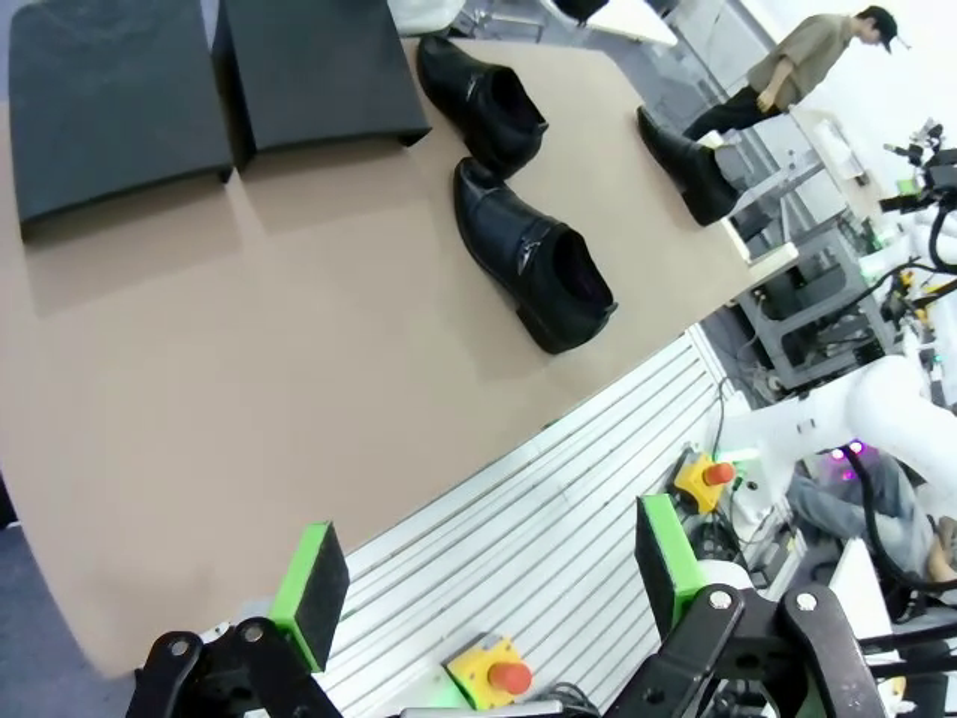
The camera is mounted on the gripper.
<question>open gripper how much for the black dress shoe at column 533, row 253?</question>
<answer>0.099 m.</answer>
